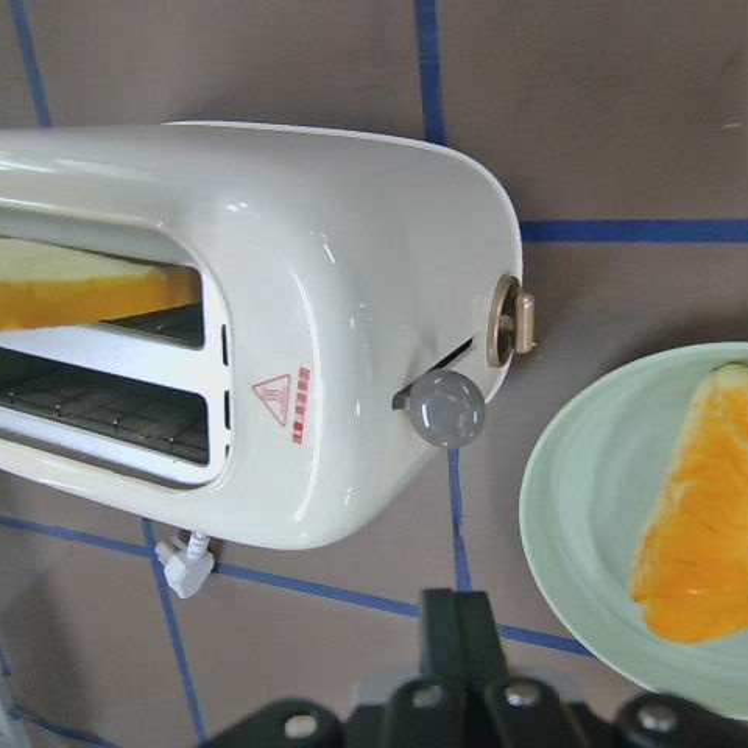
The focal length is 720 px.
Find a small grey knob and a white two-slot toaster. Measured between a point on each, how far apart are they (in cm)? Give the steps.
Small grey knob: at (448, 409), depth ≈ 20.8 cm
White two-slot toaster: at (354, 256), depth ≈ 19.8 cm
Difference across the image ≈ 5.0 cm
Depth difference = 20.8 - 19.8 = 1.0 cm
Total distance = sqrt(difference across the image^2 + depth difference^2) = sqrt(5.0^2 + 1.0^2) = 5.1 cm
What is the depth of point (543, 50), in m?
0.302
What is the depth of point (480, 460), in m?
0.391
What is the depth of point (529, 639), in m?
0.424
